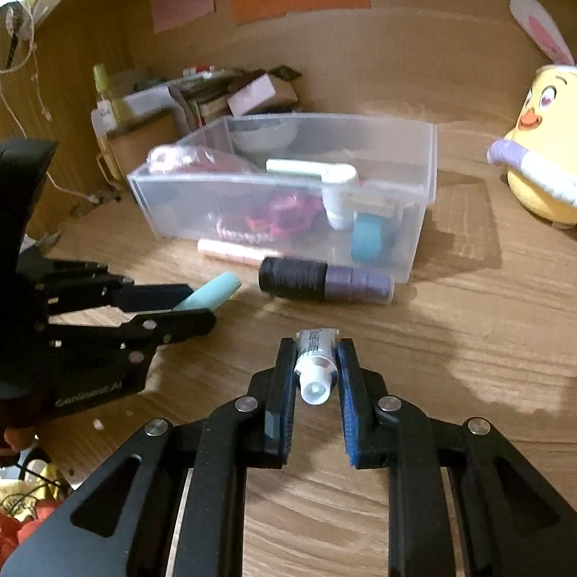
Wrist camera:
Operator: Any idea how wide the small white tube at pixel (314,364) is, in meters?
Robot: 0.015 m
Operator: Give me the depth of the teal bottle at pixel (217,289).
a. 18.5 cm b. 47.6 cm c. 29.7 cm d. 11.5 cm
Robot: a
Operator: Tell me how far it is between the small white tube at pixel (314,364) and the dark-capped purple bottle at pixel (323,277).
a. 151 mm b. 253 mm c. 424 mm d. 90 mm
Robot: d
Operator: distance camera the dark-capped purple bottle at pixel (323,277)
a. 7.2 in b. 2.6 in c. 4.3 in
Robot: a
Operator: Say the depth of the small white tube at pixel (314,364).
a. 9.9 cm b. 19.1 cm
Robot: a
